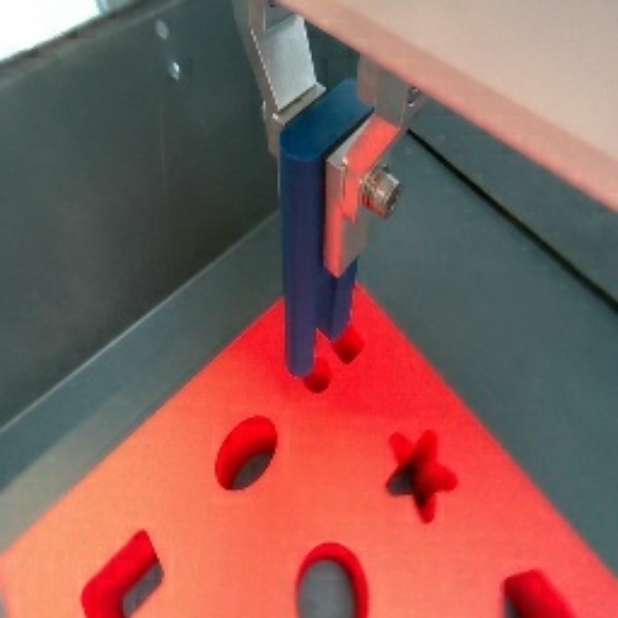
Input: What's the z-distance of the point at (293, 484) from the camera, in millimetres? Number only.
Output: 199
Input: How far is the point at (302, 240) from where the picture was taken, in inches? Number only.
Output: 5.3
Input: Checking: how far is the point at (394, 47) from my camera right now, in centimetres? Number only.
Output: 7.3
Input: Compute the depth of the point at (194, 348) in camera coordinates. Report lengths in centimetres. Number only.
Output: 29.1
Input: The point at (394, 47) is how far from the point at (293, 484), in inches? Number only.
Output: 6.6
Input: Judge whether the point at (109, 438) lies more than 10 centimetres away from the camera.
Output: Yes.
